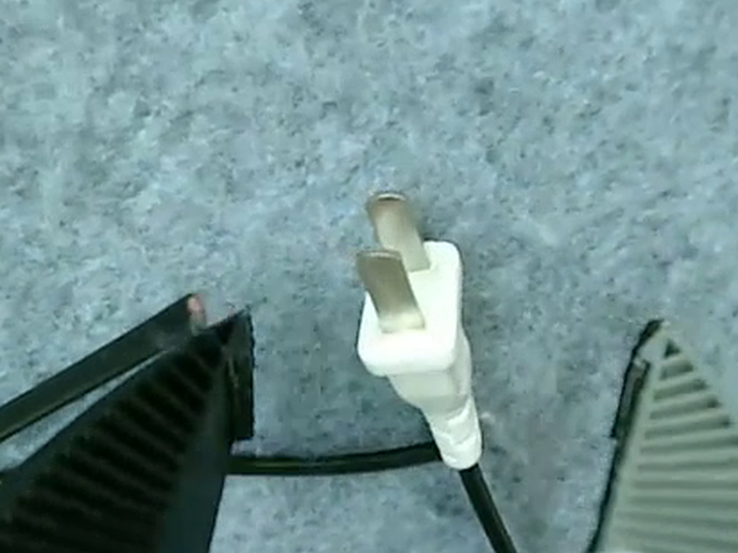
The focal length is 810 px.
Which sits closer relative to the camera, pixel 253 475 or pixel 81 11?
pixel 81 11

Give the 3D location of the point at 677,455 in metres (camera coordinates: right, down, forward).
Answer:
(0.035, 0.020, 0.098)

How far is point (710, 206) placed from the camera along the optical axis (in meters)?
0.142

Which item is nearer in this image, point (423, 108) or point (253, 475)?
point (423, 108)

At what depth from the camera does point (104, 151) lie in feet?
0.369

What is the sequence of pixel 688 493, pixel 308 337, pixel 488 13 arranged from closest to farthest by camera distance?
1. pixel 688 493
2. pixel 488 13
3. pixel 308 337

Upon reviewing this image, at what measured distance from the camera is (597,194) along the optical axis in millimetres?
136

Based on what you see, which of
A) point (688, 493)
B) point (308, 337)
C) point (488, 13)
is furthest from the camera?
point (308, 337)

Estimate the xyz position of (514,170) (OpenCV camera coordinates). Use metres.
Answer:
(0.023, -0.017, 0.130)

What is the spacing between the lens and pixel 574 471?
16.8 centimetres

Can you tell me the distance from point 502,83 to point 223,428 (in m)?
0.065

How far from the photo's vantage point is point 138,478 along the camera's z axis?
3.63 inches

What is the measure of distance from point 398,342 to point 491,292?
0.103ft

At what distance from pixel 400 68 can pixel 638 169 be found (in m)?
0.045

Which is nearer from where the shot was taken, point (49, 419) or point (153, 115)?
point (153, 115)

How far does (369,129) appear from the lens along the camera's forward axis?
0.394 feet

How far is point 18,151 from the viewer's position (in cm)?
10.9

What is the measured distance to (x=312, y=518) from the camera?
15.9cm

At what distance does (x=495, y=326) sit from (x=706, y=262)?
0.039 meters

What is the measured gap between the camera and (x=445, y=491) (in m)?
0.163

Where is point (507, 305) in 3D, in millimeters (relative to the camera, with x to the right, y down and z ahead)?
(24, 5, 144)

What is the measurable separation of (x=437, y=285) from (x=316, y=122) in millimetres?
30

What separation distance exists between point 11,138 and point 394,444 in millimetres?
87
